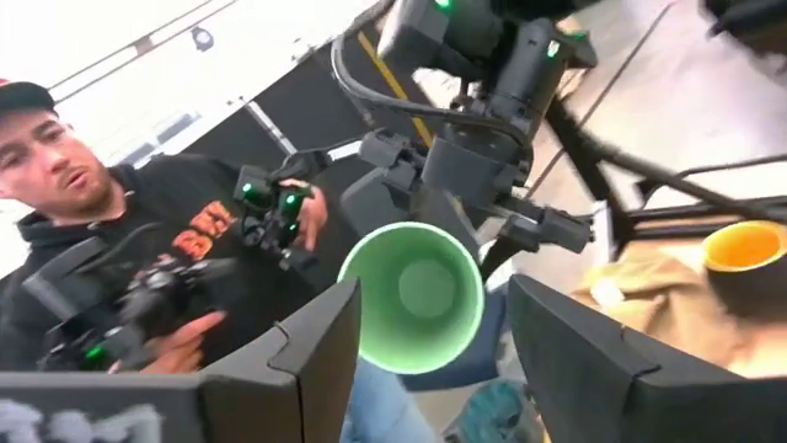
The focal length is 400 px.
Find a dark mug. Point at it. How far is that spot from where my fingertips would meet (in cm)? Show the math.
Where the fingertips would meet: at (434, 291), depth ≈ 10.9 cm
Dark mug: at (744, 247), depth ≈ 51.7 cm
Forward = object depth - fingertip depth = 51.7 - 10.9 = 40.8 cm
Right of the fingertips ≈ 44.7 cm
Down from the fingertips ≈ 1.3 cm
Total distance = sqrt(forward^2 + right^2 + down^2) = sqrt(40.8^2 + 44.7^2 + 1.3^2) = 60.5 cm
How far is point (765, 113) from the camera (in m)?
1.982
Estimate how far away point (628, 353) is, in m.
0.063
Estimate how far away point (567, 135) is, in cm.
69.8
